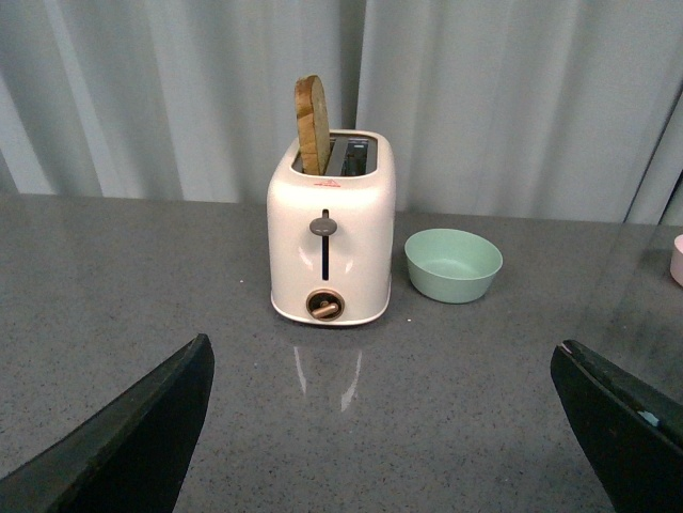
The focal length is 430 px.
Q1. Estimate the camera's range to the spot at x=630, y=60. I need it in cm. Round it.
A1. Looking through the camera, the spot at x=630, y=60 is about 58 cm away.

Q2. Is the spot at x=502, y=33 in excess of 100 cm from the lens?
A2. no

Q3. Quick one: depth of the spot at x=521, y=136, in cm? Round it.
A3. Relative to the camera, the spot at x=521, y=136 sits at a depth of 65 cm.

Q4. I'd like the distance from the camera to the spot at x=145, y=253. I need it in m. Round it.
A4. From the viewpoint of this photo, the spot at x=145, y=253 is 0.61 m away.

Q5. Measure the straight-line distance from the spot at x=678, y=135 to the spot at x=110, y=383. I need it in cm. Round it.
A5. The real-world distance between the spot at x=678, y=135 and the spot at x=110, y=383 is approximately 82 cm.

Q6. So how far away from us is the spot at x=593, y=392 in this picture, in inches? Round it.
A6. The spot at x=593, y=392 is at a depth of 3 in.

